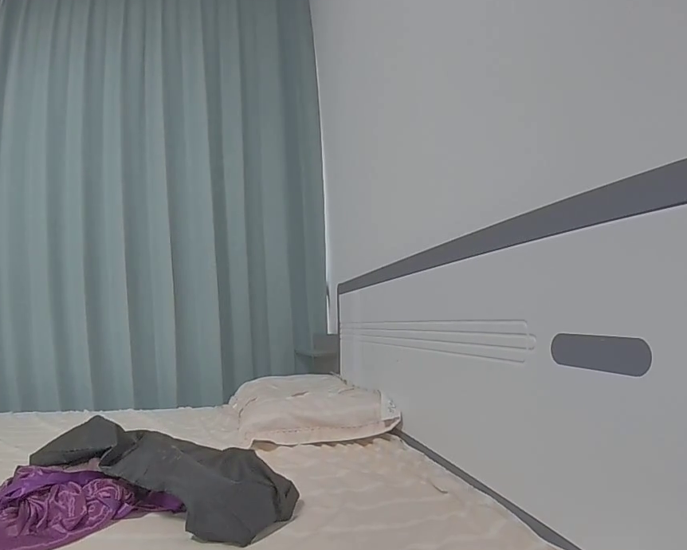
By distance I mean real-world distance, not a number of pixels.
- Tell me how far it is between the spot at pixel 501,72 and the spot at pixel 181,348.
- My estimate is 1.59 m.
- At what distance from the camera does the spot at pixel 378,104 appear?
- 1.26 m, roughly.
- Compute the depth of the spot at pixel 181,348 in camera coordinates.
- Estimated at 1.74 m.
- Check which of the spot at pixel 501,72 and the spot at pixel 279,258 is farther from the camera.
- I'd go with the spot at pixel 279,258.
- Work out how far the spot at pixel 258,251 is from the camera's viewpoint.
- Somewhere near 1.94 m.
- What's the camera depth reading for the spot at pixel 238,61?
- 2.01 m from the camera.
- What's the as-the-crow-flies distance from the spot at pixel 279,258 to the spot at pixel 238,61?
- About 1.03 m, straight-line.
